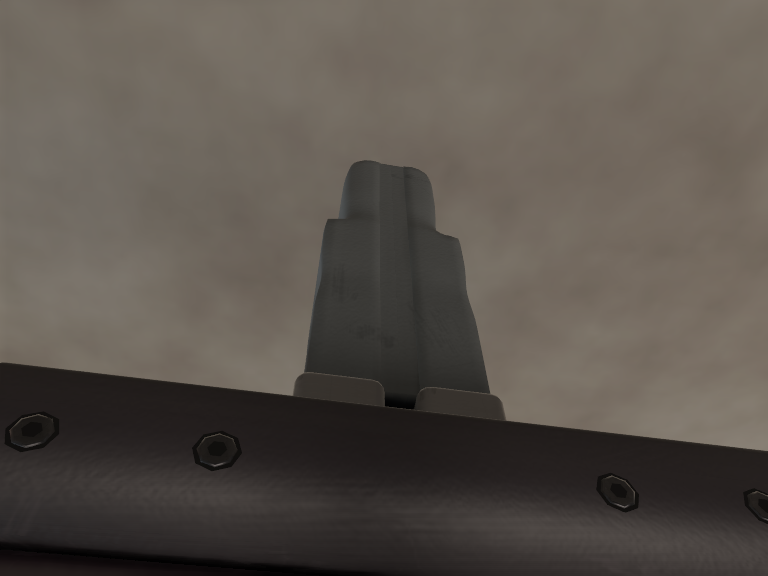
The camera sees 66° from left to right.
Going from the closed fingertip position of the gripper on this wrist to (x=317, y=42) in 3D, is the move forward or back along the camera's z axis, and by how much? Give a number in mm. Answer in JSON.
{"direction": "forward", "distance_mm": 130}

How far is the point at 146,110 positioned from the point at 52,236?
10.6 centimetres

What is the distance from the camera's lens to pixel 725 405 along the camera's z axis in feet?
1.461

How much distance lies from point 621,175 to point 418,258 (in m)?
0.254

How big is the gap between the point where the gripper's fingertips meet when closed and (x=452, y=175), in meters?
0.183

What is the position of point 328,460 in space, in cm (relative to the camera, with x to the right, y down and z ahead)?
(-0.6, 1.8, 6.2)

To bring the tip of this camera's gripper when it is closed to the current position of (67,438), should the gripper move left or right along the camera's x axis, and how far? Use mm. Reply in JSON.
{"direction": "left", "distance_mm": 30}

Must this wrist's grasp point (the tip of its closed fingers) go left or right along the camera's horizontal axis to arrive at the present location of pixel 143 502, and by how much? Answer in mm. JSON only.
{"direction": "left", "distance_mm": 21}

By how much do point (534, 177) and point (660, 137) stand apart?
0.219ft

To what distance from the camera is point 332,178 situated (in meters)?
0.327

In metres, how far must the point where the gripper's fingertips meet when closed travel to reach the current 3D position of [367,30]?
0.162

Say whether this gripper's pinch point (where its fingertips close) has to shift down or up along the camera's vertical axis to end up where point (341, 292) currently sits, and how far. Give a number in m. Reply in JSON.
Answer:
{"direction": "down", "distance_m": 0.020}

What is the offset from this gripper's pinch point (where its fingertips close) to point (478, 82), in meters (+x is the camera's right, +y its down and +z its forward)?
(0.048, -0.082, 0.142)

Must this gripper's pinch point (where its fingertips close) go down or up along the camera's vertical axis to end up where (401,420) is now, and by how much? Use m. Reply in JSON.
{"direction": "down", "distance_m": 0.034}

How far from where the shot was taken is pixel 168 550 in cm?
5.2

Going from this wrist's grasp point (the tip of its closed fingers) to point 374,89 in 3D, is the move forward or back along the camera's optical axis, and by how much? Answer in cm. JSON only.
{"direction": "forward", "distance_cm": 14.4}

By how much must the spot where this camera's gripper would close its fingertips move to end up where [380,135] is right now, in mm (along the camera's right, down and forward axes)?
(-1, -61, 159)

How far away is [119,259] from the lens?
35.9cm

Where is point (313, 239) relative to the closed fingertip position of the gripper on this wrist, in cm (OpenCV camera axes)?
(-4.1, -0.9, 19.9)

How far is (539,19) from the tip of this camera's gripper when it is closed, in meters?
0.179
